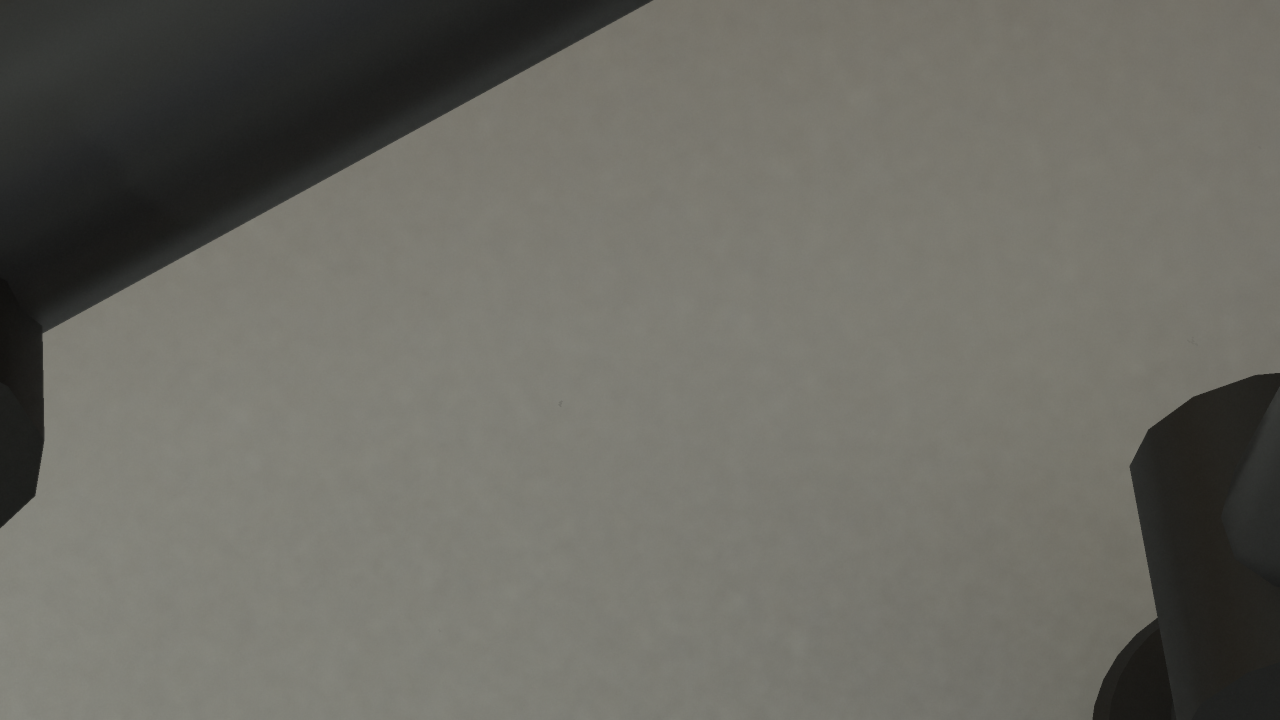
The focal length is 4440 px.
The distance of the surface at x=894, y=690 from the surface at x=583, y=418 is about 11.6 cm.
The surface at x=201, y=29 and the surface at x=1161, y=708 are 47.7 cm apart.
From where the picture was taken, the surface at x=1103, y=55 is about 123.3 cm away.
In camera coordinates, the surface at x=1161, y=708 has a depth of 107.3 cm.
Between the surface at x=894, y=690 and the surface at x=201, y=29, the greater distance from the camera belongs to the surface at x=894, y=690.
